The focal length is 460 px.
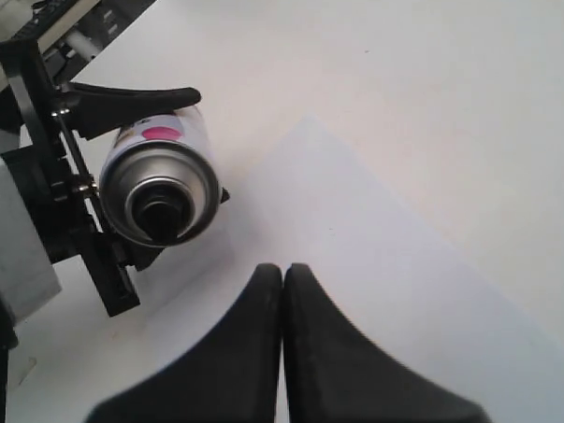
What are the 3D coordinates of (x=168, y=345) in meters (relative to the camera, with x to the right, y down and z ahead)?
(-0.087, 0.103, 0.360)

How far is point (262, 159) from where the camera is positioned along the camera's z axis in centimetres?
41.3

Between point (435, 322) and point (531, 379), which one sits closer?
point (531, 379)

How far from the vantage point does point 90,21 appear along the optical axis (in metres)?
1.503

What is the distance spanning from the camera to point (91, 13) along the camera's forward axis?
4.910ft

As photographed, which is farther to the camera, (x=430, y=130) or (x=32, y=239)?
(x=430, y=130)

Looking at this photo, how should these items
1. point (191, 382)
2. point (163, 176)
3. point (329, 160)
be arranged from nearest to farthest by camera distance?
point (191, 382) → point (163, 176) → point (329, 160)

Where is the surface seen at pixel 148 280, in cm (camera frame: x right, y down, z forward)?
(-12.0, 6.2, 41.6)

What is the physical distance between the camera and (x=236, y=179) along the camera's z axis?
0.420m

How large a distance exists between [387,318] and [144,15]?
28.14 inches

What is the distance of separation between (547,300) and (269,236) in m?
0.190

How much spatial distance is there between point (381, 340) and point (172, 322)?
17.6 centimetres

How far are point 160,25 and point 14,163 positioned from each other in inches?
21.44

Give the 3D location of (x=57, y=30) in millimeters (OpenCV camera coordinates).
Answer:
(-669, -541, 1357)

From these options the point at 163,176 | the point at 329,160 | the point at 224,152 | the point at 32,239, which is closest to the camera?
the point at 32,239

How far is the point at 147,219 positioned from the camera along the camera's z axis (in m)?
0.238

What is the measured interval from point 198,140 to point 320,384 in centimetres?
22.6

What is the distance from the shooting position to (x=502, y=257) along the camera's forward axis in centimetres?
25.9

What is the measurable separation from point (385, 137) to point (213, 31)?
0.358 m

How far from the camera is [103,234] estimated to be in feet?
0.977

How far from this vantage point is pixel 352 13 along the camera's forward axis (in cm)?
45.3

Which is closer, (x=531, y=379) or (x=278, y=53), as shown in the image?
(x=531, y=379)

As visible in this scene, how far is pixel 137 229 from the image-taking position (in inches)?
9.71
